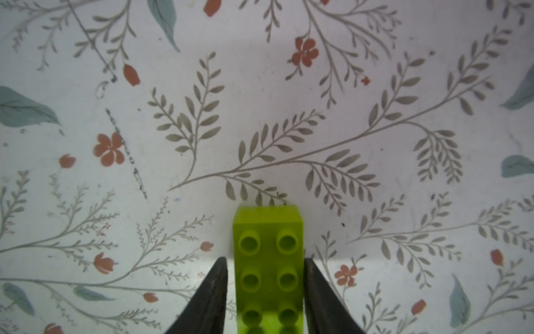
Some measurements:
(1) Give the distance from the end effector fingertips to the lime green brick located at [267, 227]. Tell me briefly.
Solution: Right now, the lime green brick located at [267, 227] is 0.026m from the gripper tips.
